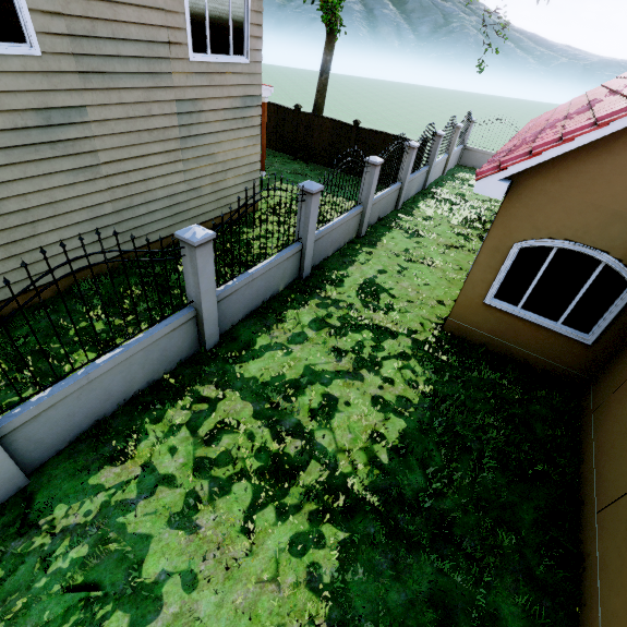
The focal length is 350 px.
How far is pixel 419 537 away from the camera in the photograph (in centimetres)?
449

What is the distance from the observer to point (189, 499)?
14.7 ft

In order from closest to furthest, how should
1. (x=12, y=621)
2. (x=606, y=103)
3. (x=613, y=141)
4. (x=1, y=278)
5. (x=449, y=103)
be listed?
(x=12, y=621), (x=613, y=141), (x=606, y=103), (x=1, y=278), (x=449, y=103)

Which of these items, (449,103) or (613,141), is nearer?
(613,141)

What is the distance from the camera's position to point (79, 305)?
23.3 ft

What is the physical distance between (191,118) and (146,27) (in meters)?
1.81

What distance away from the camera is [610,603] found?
3.66m

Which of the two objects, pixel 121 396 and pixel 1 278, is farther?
pixel 1 278

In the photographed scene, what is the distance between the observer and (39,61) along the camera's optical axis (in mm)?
5716

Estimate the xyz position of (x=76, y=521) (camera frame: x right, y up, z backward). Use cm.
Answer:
(-287, -254, -423)

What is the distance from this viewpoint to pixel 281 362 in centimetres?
665

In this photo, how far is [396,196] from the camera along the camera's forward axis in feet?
43.4

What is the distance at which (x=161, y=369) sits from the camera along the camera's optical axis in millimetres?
5975

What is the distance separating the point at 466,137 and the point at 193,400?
20988mm

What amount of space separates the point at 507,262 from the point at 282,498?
18.6 ft

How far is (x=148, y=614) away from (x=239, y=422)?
2449 millimetres

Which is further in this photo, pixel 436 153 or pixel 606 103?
pixel 436 153

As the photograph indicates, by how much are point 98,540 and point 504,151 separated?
925cm

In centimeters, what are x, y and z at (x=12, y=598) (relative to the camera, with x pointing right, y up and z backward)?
(-315, -298, -364)

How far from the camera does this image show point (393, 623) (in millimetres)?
3717

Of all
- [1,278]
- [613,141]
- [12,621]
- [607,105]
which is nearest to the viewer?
[12,621]

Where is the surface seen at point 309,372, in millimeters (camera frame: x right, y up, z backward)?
(-76, -1118, -6539)

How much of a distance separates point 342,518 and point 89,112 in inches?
319
